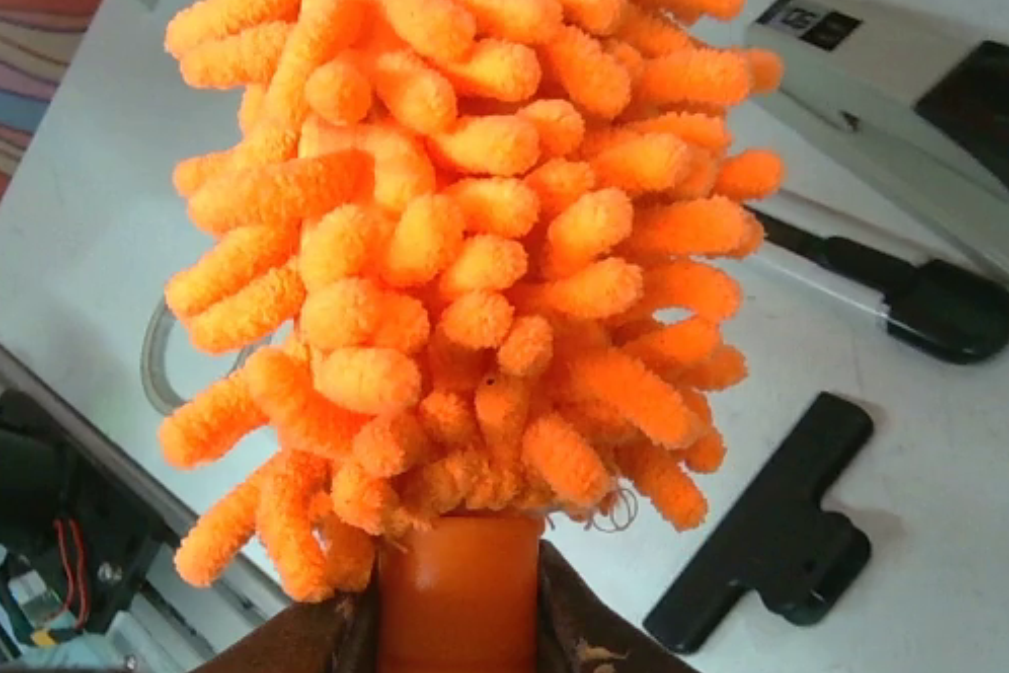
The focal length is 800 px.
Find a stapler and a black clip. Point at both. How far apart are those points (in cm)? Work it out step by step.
Stapler: pixel (987, 136), depth ≈ 21.3 cm
Black clip: pixel (781, 546), depth ≈ 25.4 cm
Offset in the image plane ≈ 12.1 cm
Depth offset = 25.4 - 21.3 = 4.1 cm
Straight-line distance = √(offset in the image plane² + depth offset²) = √(12.1² + 4.1²) = 12.8 cm
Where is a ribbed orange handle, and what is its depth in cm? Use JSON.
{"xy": [456, 647], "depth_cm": 10.4}
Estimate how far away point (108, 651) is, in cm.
42.1
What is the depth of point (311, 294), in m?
0.099
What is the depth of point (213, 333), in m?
0.108
